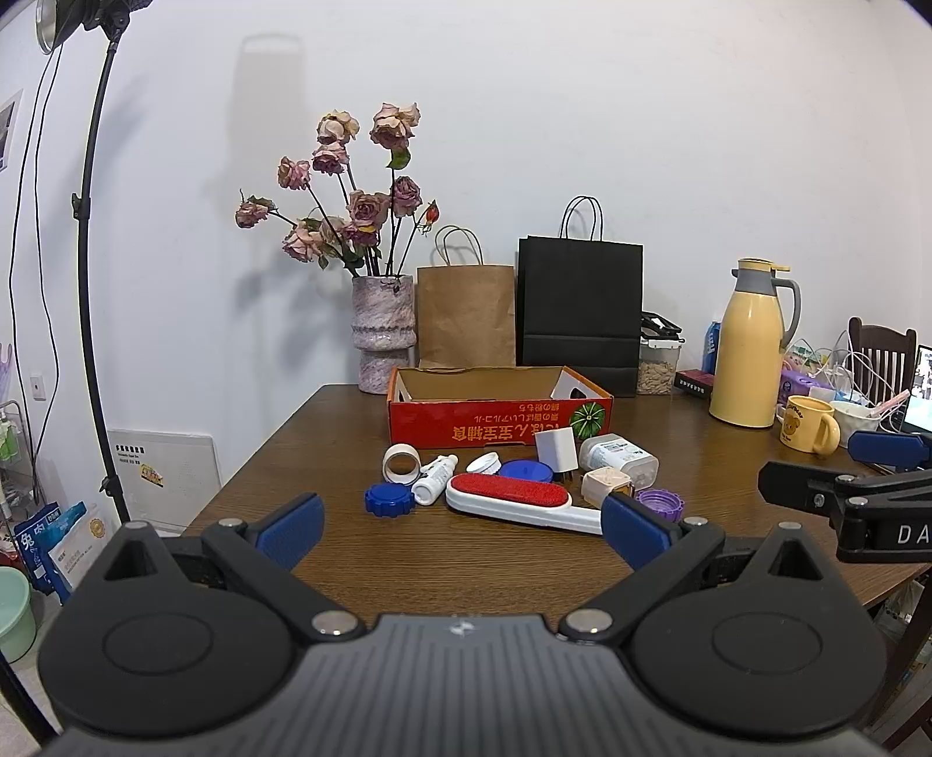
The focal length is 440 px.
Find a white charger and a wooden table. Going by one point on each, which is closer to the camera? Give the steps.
White charger: pixel (555, 450), depth: about 50.5 cm
Wooden table: pixel (455, 559), depth: about 36.8 cm
Comparison: 36.8 < 50.5
Closer to the camera: wooden table
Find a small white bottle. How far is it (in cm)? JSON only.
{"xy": [434, 478], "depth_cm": 46.4}
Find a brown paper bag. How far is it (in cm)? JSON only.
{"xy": [466, 314], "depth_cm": 89.6}
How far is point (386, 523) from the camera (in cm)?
42.2
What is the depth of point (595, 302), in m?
0.850
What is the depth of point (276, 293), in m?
0.939
